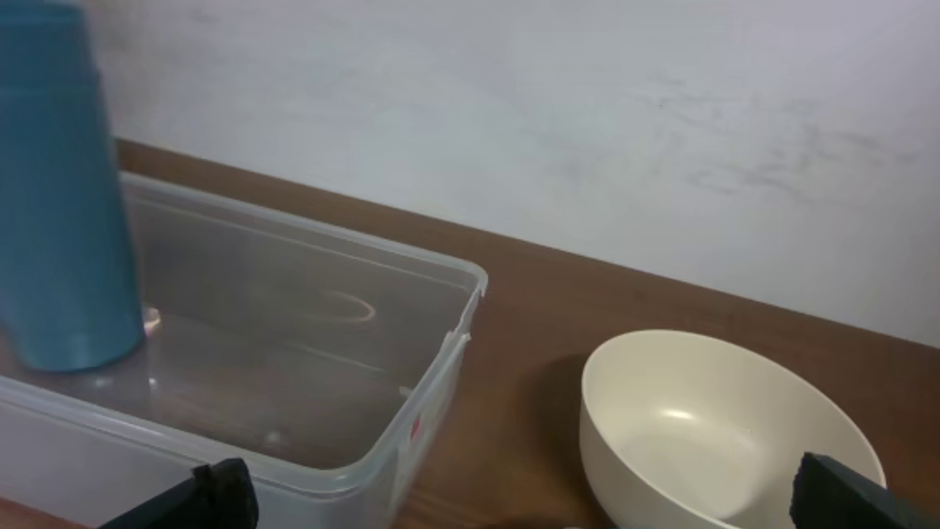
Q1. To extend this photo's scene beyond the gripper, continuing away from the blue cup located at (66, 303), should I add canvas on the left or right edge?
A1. right

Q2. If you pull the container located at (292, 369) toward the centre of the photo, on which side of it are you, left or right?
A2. right

